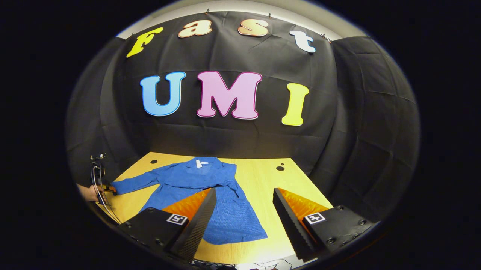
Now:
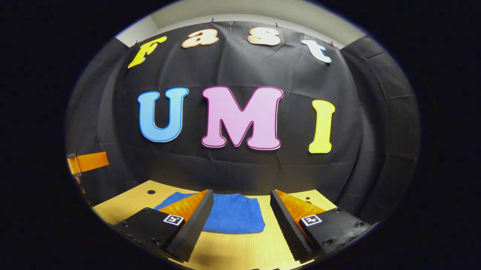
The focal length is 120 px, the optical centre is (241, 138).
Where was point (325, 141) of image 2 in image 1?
[296, 116]
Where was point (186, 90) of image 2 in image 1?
[183, 74]
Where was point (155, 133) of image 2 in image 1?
[157, 109]
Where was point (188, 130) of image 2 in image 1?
[185, 105]
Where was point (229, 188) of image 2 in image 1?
[217, 150]
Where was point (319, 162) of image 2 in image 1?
[292, 133]
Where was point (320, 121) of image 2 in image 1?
[293, 100]
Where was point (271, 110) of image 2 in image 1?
[251, 90]
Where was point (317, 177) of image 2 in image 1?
[291, 147]
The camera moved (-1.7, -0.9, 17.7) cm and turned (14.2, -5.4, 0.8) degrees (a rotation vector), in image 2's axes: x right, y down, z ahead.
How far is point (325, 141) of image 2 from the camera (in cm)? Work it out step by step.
In image 1: (296, 116)
Lens distortion: too large to triangulate
Depth by eye: about 55.2 cm
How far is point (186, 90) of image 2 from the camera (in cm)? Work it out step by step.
In image 1: (183, 74)
Lens distortion: too large to triangulate
Depth by eye: about 50.8 cm
